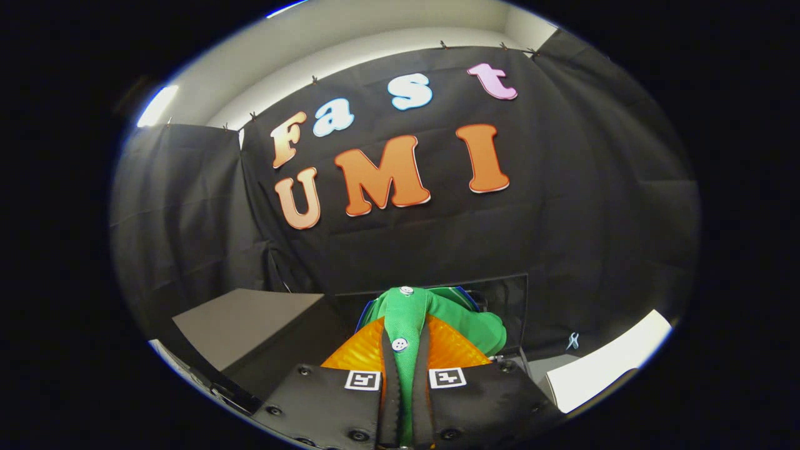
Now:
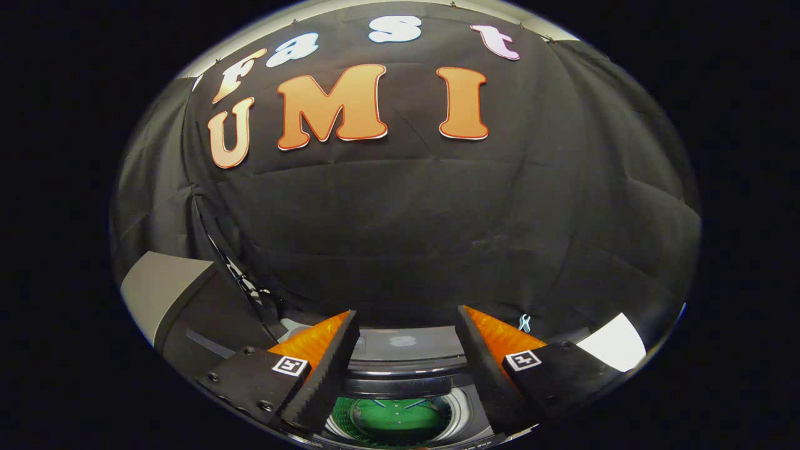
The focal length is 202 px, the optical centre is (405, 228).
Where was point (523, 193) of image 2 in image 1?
[549, 226]
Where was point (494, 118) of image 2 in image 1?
[511, 165]
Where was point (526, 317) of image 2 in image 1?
[575, 335]
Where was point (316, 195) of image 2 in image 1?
[383, 251]
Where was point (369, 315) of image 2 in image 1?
hidden
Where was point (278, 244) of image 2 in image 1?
[350, 291]
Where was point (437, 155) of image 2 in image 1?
[472, 209]
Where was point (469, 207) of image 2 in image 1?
[506, 246]
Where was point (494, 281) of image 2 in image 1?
[539, 306]
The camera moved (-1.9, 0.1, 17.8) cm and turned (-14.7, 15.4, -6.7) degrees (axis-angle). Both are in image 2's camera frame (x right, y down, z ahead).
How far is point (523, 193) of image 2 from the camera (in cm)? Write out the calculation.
In image 1: (549, 226)
Lens distortion: too large to triangulate
Estimated depth: about 64.3 cm
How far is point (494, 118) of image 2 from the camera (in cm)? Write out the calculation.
In image 1: (511, 165)
Lens distortion: too large to triangulate
Estimated depth: about 52.6 cm
